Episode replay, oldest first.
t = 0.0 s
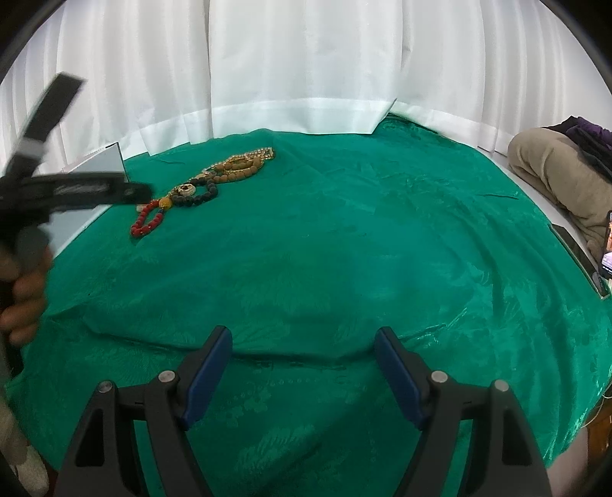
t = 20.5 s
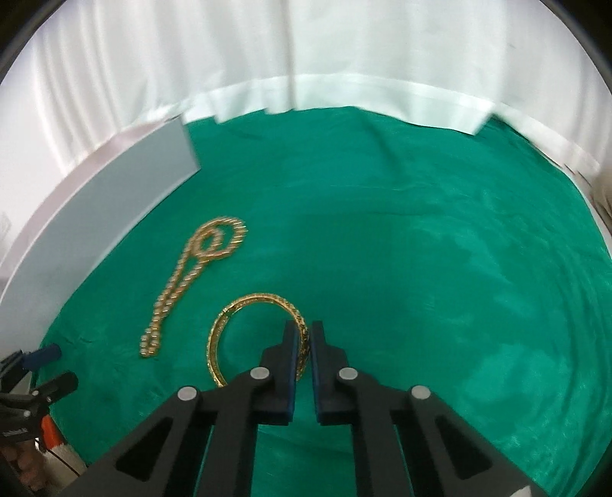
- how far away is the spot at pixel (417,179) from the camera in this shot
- 20.7 centimetres
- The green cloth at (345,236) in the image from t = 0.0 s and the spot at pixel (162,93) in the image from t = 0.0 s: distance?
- 57.9 centimetres
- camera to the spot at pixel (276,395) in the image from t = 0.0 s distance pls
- 9.6 centimetres
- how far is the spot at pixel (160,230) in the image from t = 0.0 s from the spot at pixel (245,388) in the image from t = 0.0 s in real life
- 17.9 centimetres
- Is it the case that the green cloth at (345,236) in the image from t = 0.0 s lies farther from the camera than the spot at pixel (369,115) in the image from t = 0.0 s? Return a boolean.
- false
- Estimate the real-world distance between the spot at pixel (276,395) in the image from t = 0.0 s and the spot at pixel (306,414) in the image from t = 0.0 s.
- 1.7 centimetres
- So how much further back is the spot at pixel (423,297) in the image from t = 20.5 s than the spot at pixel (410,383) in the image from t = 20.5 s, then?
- 3.0 centimetres
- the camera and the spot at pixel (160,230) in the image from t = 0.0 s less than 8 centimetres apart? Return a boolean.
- false
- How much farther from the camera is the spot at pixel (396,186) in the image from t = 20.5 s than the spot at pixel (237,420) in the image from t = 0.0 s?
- 11.9 centimetres
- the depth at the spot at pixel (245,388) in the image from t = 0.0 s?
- 9.9 centimetres
